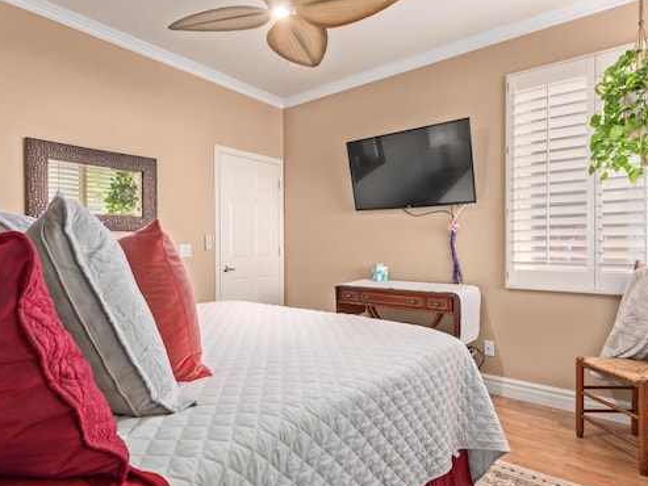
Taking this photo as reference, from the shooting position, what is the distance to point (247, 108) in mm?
4278

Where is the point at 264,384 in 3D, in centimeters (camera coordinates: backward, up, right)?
(-118, -39, -17)

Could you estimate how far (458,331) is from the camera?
2986mm

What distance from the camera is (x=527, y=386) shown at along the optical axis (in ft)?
10.5

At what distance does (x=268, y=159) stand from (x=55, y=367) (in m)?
3.98

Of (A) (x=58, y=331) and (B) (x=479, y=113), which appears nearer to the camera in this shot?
(A) (x=58, y=331)

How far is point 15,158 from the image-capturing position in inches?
103

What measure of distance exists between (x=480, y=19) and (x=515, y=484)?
9.68 feet

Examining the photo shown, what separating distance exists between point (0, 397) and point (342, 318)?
1.68 m

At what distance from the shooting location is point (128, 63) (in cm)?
325

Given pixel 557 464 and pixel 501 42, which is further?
pixel 501 42

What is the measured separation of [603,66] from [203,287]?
11.2 feet

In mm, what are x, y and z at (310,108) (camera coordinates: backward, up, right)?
(-4449, 1397, -145)

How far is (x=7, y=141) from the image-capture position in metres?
2.59

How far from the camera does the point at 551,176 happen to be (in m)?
3.07

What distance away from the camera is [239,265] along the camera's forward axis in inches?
164

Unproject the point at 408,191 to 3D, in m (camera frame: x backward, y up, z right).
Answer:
(-3.68, 0.44, 0.71)

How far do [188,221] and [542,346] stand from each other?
2948 millimetres

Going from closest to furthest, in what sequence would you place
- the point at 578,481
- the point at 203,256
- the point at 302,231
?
the point at 578,481, the point at 203,256, the point at 302,231

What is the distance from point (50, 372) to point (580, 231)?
318cm

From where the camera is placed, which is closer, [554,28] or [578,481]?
[578,481]

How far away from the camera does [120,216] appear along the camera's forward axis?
10.4ft

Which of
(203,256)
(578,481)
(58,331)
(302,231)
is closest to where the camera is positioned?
(58,331)
